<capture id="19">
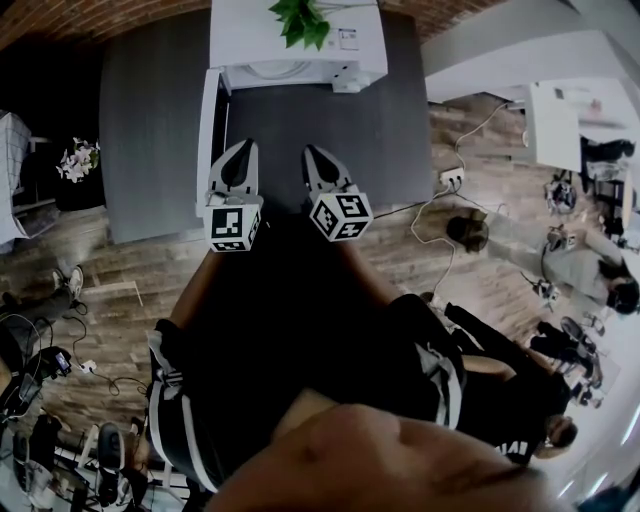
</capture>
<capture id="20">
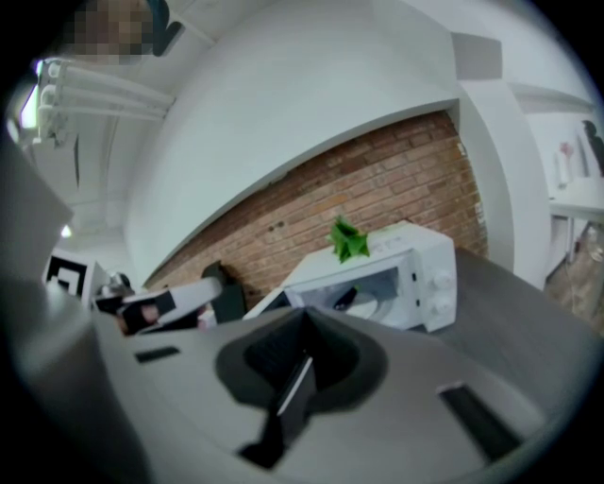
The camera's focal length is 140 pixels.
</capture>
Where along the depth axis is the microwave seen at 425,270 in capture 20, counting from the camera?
I'd say 23.8 cm.
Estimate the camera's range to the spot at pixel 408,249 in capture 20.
Looks like 26.7 cm.
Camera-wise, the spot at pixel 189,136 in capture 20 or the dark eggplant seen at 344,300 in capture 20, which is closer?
The dark eggplant seen at 344,300 in capture 20, by the look of it.
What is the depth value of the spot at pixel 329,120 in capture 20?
About 46.8 cm from the camera.
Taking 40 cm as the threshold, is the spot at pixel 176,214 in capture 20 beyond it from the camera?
Yes.
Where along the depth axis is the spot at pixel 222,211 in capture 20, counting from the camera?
It's about 78.8 cm away.
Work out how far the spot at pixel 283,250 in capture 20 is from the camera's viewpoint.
Approximately 80.7 cm.
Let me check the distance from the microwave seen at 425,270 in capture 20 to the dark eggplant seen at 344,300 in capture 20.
Straight line: 29.2 cm.
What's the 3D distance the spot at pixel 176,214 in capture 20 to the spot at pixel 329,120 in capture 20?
Just about 127.2 cm.
